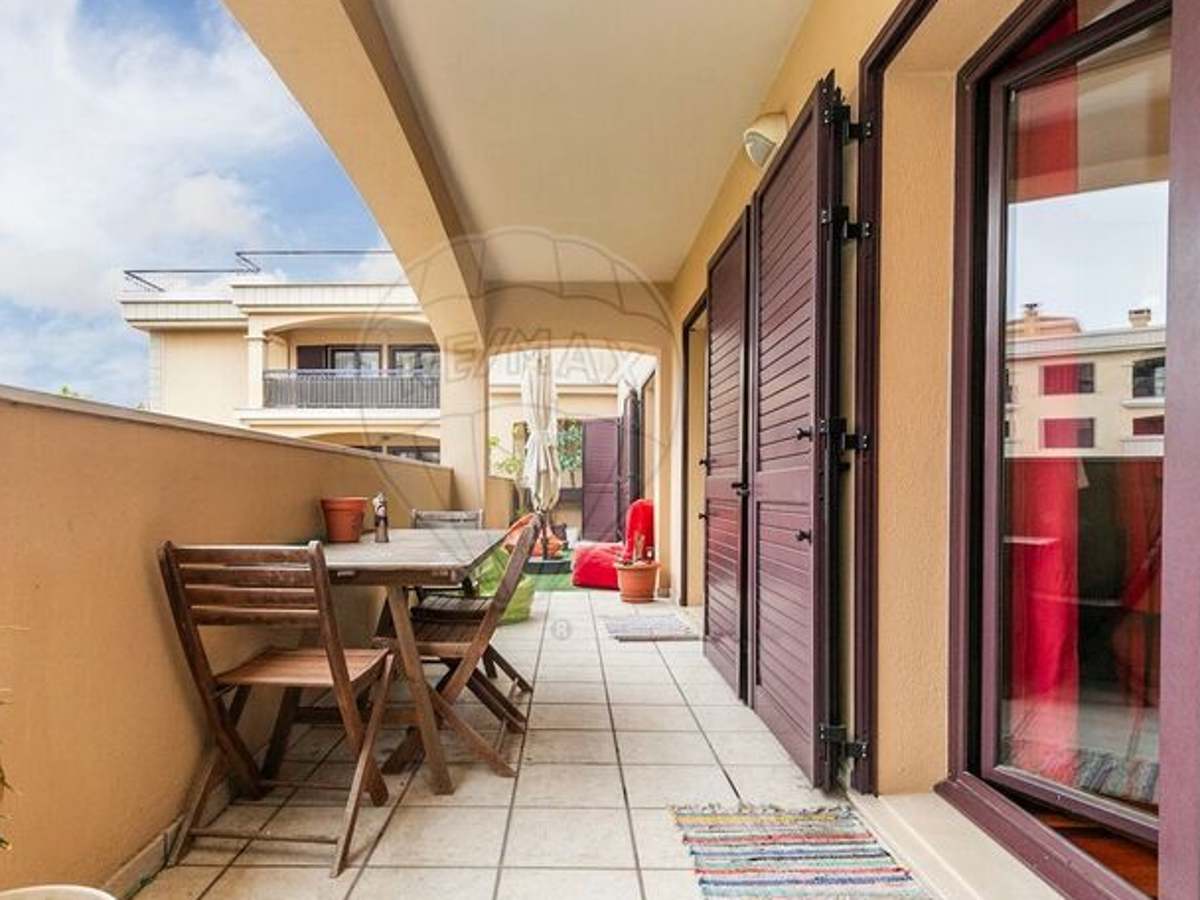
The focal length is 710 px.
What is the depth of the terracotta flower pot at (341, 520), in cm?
300.6
